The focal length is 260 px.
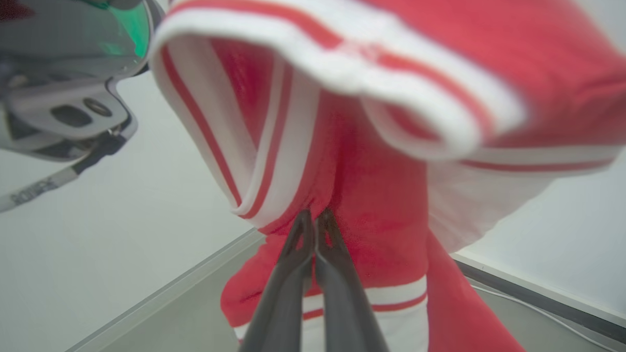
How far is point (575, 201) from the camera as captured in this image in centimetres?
40.9

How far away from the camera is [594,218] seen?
414 mm

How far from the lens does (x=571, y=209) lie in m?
0.413

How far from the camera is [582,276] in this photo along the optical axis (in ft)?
1.395

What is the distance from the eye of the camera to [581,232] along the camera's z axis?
417mm

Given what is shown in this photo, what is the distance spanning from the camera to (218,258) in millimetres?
704

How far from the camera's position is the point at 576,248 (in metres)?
0.424
